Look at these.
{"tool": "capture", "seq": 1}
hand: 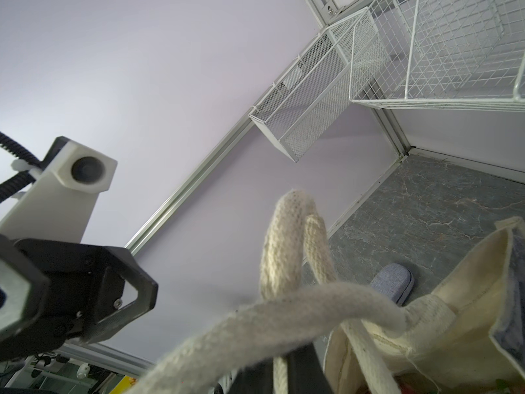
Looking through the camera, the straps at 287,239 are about 3.2 inches away.
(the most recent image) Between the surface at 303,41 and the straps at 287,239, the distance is 22.2 inches.
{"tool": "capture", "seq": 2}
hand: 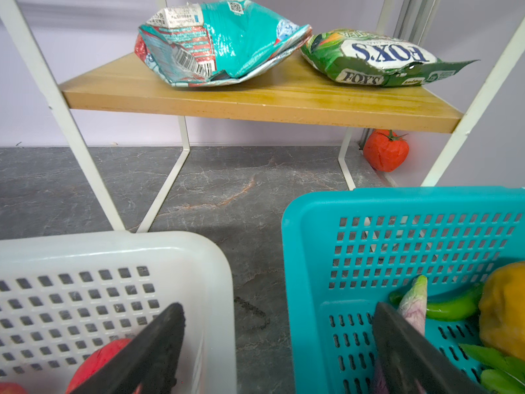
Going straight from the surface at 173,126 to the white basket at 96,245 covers 13.5 inches.
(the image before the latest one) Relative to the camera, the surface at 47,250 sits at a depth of 6.8 inches.
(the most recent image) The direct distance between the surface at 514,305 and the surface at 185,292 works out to 9.4 inches.
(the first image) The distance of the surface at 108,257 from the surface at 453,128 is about 25.2 inches.
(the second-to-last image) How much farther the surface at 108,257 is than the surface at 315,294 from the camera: 4.6 inches.
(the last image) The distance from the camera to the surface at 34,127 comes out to 16.7 inches.
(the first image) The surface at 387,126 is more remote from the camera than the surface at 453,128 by 5.9 inches.
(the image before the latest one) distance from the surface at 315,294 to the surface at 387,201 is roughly 22.8 inches
